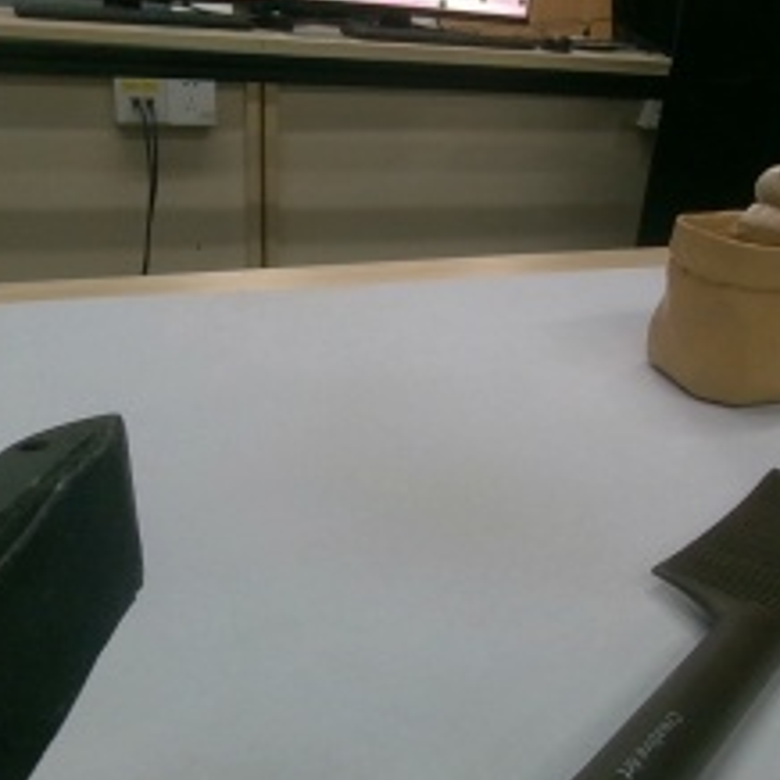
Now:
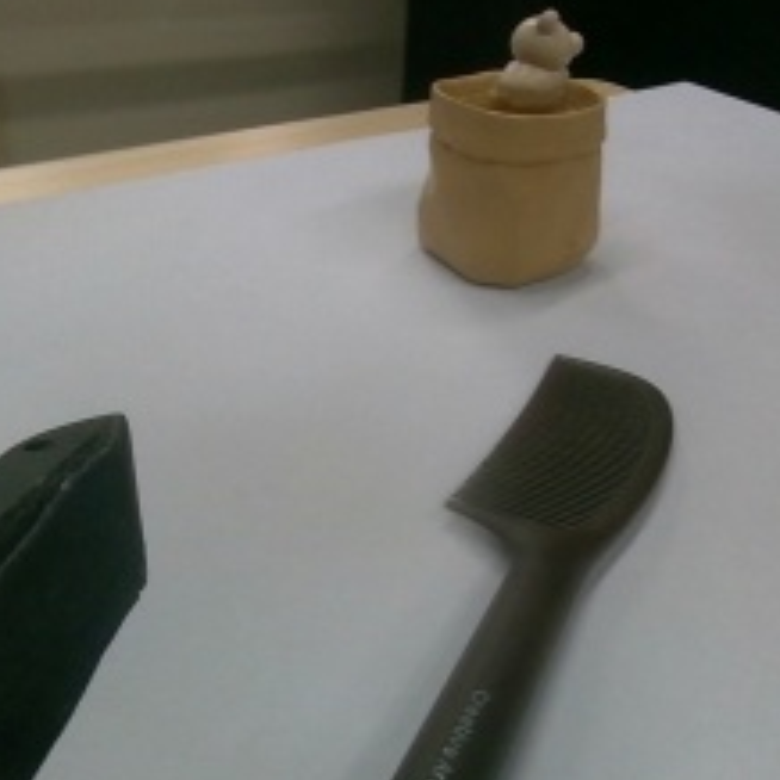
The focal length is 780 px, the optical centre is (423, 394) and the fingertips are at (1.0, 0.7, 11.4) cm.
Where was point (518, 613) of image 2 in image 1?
[712, 667]
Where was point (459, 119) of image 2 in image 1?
[699, 245]
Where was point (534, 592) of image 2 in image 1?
[730, 653]
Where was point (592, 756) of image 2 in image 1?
out of view
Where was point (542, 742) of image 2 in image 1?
out of view
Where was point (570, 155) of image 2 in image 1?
out of view
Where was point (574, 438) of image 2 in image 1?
out of view
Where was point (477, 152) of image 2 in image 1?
[713, 275]
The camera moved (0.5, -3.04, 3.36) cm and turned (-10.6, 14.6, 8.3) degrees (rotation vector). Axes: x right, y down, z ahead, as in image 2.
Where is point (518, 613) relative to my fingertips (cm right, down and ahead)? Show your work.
Match in image 1: (712, 667)
Lens distortion: small
Corrected for the turn = (712, 667) rotated by (10.6, -14.6, -8.3) degrees = (517, 476)
Parallax in y = 476 − 613 = -137 px
Pixels from centre = 476 − 394 = 82 px
Depth = (focal length × move down − pixels from centre × move ahead) / parallax = (780 × (-3.04) − 82 × 3.36) / (-137) = (-2371.2 − 275.52) / (-137) = -2646.72 / (-137) = 19.3 cm
Right of the camera = (x − centre x) × depth / focal length = (518 − 423) × 19.3 / 780 = 2.4 cm
Down from the camera = (y − centre y) × depth / focal length = (613 − 394) × 19.3 / 780 = 5.4 cm
From the fingertips = (right, down, depth) − fingertips = (2.4, 5.4, 19.3) − (1.0, 0.7, 11.4) = (1.4, 4.7, 7.9) cm
Between the fingers? no
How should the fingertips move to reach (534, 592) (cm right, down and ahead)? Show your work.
Match in image 1: (730, 653)
Lens distortion: small
Corrected for the turn = (730, 653) rotated by (10.6, -14.6, -8.3) degrees = (531, 461)
Parallax in y = 461 − 592 = -131 px
Pixels from centre = 461 − 394 = 67 px
Depth = (focal length × move down − pixels from centre × move ahead) / parallax = (780 × (-3.04) − 67 × 3.36) / (-131) = (-2371.2 − 225.12) / (-131) = -2596.32 / (-131) = 19.8 cm
Right of the camera = (x − centre x) × depth / focal length = (534 − 423) × 19.8 / 780 = 2.8 cm
Down from the camera = (y − centre y) × depth / focal length = (592 − 394) × 19.8 / 780 = 5.0 cm
From the fingertips = (right, down, depth) − fingertips = (2.8, 5.0, 19.8) − (1.0, 0.7, 11.4) = (1.8, 4.3, 8.4) cm
Between the fingers? no
